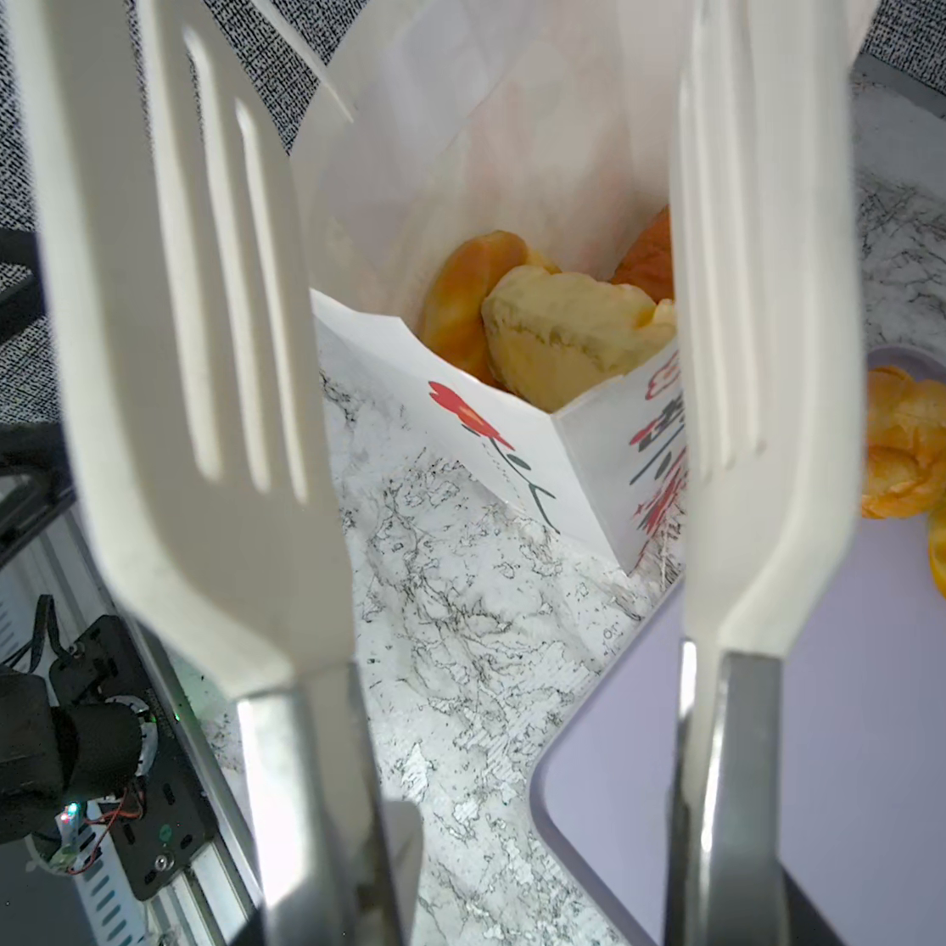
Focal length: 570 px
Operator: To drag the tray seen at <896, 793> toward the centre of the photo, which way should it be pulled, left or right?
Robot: left
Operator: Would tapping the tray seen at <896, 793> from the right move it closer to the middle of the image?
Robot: yes
